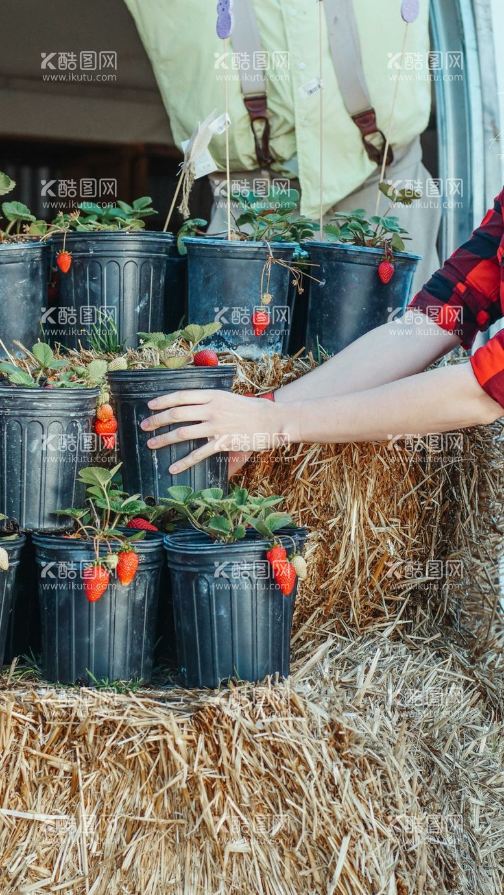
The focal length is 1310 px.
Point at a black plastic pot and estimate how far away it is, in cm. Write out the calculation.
Position in the image: (228, 609)
Opposite edges: (204, 533), (244, 678)
Size in the image = sqrt((244 - 204)^2 + (678 - 533)^2) = 150 px
True size: about 17.5 cm
Depth = focal length * true size / size in the image = 1310 * 17.5 / 150 = 152.8 cm
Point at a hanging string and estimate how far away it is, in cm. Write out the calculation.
Position in the image: (228, 143)
Opposite edges: (226, 37), (229, 238)
Size in the image = sqrt((229 - 226)^2 + (238 - 37)^2) = 201 px
True size: about 27.7 cm
Depth = focal length * true size / size in the image = 1310 * 27.7 / 201 = 180.5 cm
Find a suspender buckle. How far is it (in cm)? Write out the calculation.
Position in the image: (259, 126)
Opposite edges: (254, 93), (266, 167)
Size in the image = sqrt((266 - 254)^2 + (167 - 93)^2) = 75 px
True size: about 13.1 cm
Depth = focal length * true size / size in the image = 1310 * 13.1 / 75 = 228.8 cm
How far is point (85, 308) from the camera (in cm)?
185.6
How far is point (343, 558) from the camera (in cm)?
180.7
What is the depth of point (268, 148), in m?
2.331
